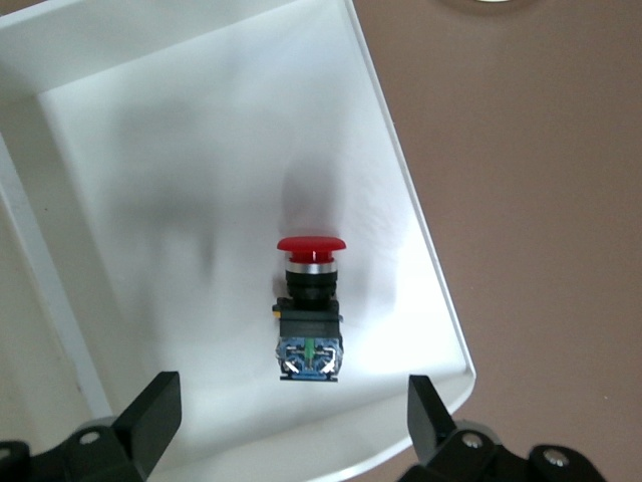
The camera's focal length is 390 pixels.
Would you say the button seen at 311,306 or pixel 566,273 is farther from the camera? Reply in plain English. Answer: Pixel 566,273 is deeper.
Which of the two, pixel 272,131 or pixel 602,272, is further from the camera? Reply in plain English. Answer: Pixel 602,272 is more distant.
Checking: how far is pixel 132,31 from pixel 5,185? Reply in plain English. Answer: Roughly 4.2 inches in a straight line.
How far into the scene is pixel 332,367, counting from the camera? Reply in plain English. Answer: Approximately 8.5 inches.
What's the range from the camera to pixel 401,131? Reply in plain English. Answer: Its depth is about 14.8 inches.
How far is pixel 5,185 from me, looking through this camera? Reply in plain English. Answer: Roughly 8.0 inches.
